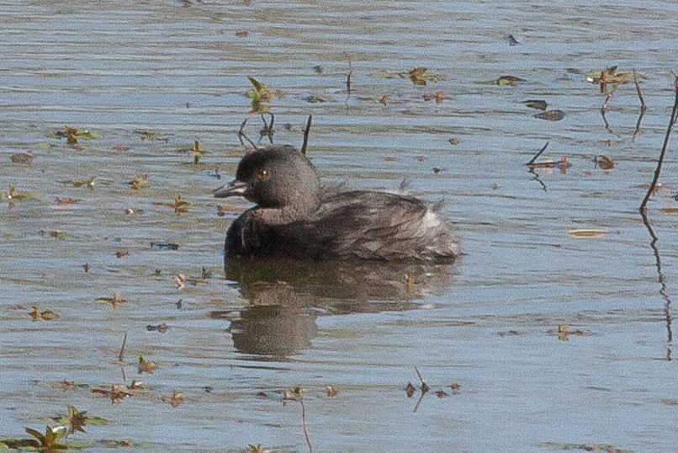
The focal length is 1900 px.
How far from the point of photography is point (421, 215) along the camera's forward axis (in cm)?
1195

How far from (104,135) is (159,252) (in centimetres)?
313

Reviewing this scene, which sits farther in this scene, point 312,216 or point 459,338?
point 312,216

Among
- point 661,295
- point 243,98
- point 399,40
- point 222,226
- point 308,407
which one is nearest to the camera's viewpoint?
point 308,407

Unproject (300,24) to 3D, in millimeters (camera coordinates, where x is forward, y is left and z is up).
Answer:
(19609, 395, 2078)

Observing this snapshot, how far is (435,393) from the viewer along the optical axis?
8.62 m

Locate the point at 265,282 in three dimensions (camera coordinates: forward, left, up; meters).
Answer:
(11.39, 0.44, -0.34)

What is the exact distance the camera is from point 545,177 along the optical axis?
13633 millimetres

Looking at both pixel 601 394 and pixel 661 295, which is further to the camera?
pixel 661 295

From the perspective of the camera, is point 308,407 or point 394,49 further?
point 394,49

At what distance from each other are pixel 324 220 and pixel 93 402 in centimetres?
383

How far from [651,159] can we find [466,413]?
20.5 ft

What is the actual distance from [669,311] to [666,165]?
150 inches

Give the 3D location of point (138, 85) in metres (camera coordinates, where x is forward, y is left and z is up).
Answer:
(16.34, 1.72, 1.21)

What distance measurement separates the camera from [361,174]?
13.6m

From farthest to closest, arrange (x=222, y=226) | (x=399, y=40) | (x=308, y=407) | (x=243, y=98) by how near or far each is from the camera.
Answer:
(x=399, y=40) → (x=243, y=98) → (x=222, y=226) → (x=308, y=407)

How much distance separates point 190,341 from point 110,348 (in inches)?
17.4

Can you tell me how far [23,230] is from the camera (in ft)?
39.4

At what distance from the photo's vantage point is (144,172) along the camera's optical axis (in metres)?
13.6

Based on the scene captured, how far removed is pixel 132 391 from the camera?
8484 millimetres

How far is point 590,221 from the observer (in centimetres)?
1241

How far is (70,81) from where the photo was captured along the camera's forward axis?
16500 millimetres

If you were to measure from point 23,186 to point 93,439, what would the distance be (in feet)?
17.9
